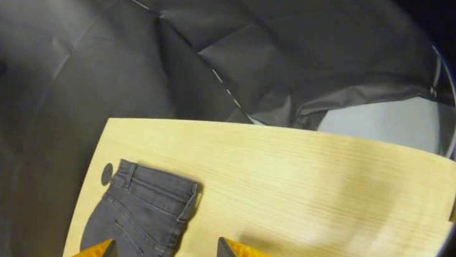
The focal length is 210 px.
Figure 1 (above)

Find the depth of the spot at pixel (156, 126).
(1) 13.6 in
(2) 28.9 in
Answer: 1
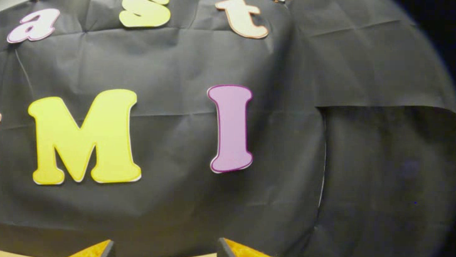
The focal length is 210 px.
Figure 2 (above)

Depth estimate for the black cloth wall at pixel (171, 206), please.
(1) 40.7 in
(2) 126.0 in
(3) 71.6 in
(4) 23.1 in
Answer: 4
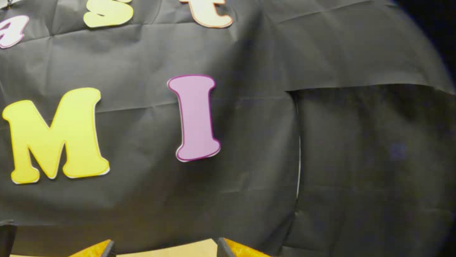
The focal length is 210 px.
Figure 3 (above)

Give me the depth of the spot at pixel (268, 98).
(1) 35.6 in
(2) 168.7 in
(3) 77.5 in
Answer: 1
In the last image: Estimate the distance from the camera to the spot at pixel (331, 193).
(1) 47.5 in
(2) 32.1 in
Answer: 2
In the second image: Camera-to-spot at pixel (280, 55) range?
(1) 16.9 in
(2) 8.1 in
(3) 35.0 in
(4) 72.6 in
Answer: 3
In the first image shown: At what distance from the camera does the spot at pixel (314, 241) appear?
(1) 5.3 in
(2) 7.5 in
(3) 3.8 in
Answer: 1
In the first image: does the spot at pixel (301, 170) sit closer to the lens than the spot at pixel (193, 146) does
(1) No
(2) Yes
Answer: 2
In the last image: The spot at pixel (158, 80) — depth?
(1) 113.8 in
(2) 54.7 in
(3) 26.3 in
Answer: 3
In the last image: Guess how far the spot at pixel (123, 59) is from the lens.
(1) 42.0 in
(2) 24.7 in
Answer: 2
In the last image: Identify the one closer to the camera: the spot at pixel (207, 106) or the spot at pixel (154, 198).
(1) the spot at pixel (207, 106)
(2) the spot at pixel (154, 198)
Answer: 2
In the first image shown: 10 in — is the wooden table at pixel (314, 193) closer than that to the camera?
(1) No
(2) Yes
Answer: 2
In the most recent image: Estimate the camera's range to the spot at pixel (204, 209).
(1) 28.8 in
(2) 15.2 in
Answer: 1
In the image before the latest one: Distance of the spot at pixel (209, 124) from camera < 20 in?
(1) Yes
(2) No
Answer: 2
